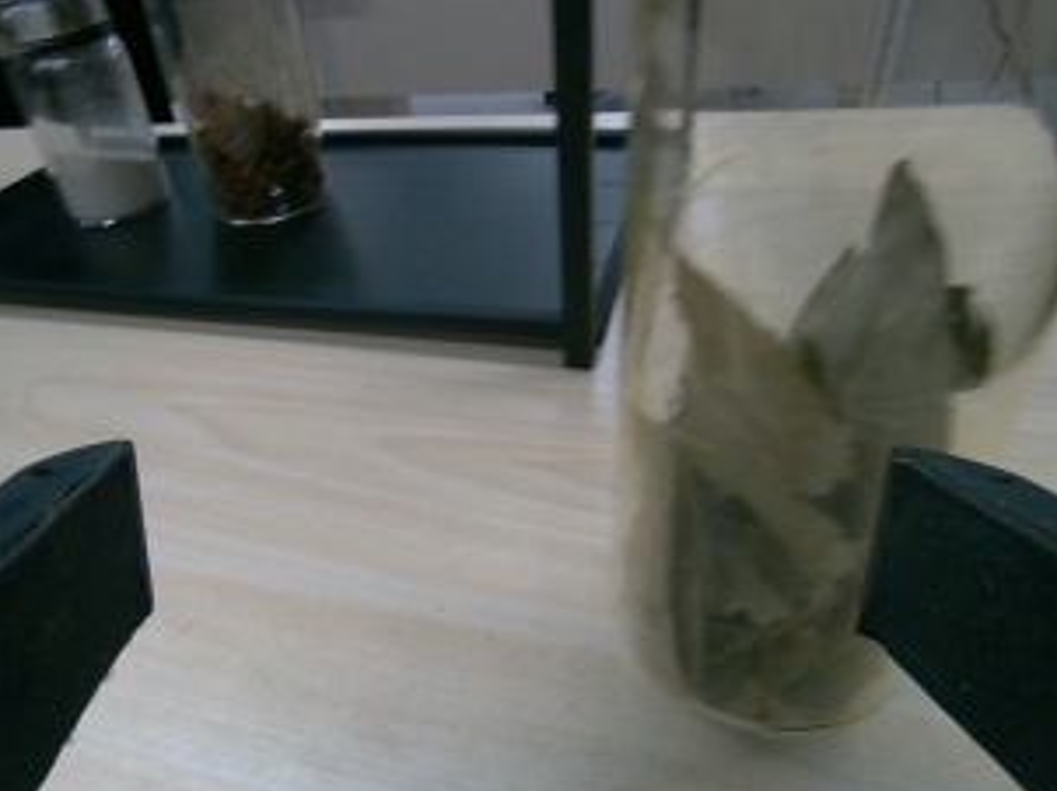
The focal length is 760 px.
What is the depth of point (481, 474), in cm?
23.3
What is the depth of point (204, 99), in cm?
35.3
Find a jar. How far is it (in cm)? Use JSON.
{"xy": [57, 43], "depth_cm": 35.7}
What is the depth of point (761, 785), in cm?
15.1
